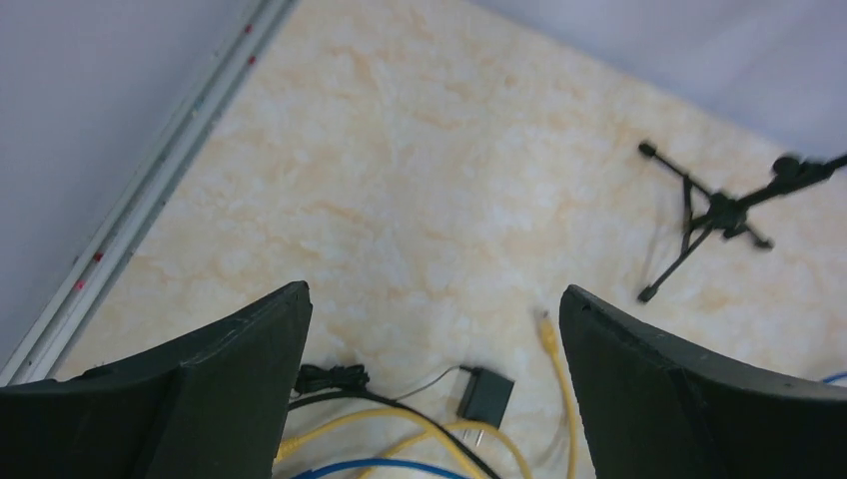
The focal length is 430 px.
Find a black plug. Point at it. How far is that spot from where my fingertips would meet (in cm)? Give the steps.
Where the fingertips would meet: pixel (430, 295), depth ≈ 14.9 cm
Black plug: pixel (483, 403), depth ≈ 37.6 cm
Ahead = object depth - fingertip depth = 37.6 - 14.9 = 22.7 cm
Right of the fingertips ≈ 4.7 cm
Down from the fingertips ≈ 12.4 cm
Distance = sqrt(ahead^2 + right^2 + down^2) = sqrt(22.7^2 + 4.7^2 + 12.4^2) = 26.3 cm
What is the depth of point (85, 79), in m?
0.340
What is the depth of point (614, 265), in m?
0.469
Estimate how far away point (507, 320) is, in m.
0.429
